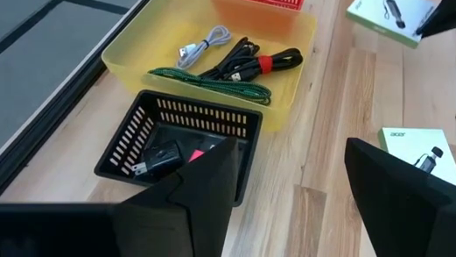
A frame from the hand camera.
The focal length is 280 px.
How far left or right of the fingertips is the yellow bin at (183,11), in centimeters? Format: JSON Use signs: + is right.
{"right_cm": -15.6}
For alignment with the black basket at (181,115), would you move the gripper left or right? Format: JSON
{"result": "left"}
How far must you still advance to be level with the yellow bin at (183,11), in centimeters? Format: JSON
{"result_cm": 41.0}
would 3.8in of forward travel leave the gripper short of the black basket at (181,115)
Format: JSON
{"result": true}
